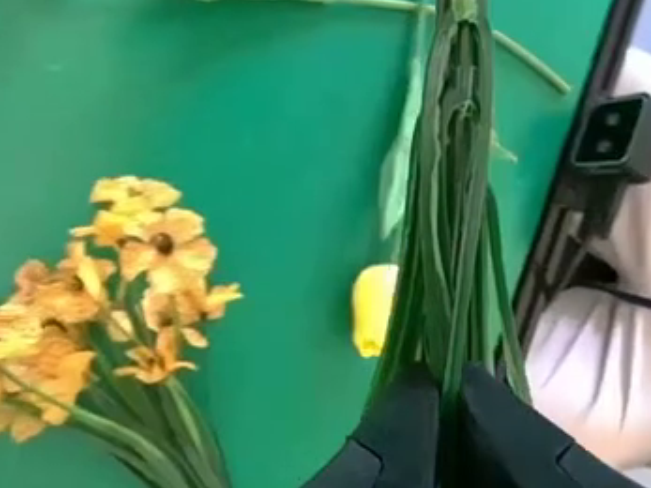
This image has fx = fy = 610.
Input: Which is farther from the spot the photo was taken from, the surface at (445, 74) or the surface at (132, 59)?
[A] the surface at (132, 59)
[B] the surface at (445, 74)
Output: A
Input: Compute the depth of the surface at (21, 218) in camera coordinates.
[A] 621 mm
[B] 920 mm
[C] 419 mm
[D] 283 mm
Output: D
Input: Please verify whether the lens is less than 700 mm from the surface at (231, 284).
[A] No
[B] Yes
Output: B
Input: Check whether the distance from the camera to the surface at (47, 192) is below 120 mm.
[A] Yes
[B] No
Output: B
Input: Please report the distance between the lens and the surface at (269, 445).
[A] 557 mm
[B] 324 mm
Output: B
